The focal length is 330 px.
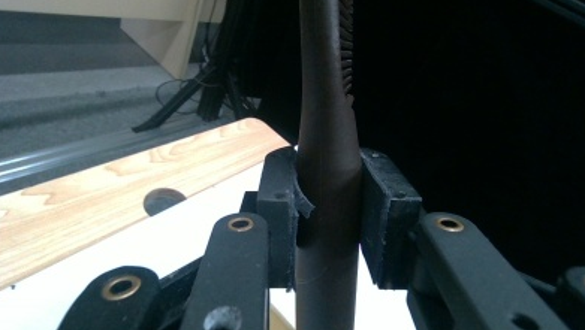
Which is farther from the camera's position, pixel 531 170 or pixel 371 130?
pixel 371 130

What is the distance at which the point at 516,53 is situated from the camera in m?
0.864

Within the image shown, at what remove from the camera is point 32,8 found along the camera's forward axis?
1143mm

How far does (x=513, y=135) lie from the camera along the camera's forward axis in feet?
2.999

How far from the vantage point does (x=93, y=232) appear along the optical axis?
31.0cm

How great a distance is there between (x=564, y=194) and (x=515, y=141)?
0.184 meters

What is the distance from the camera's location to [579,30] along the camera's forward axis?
77.6cm

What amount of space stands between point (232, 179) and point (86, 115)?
1.222m

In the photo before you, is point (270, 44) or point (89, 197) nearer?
point (89, 197)

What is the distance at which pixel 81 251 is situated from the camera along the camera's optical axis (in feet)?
0.898

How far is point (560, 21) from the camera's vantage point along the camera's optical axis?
792 millimetres

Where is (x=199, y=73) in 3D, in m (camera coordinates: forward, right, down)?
(1.452, -0.414, -0.407)

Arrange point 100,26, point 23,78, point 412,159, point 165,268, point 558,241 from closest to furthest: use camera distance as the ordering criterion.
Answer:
point 165,268 → point 558,241 → point 412,159 → point 23,78 → point 100,26

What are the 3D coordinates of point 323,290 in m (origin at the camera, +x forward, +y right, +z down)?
(0.096, 0.009, 0.038)

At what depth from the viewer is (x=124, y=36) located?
1.893 metres

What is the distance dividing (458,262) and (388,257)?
0.84 inches

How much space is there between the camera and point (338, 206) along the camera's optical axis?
9.0cm

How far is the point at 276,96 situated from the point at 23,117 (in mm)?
978

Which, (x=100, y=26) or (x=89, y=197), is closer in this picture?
(x=89, y=197)

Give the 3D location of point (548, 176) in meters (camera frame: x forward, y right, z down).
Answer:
(0.879, 0.695, 0.033)

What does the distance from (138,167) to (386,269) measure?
375 mm

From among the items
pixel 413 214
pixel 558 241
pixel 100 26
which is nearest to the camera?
pixel 413 214

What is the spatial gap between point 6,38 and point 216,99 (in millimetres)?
993
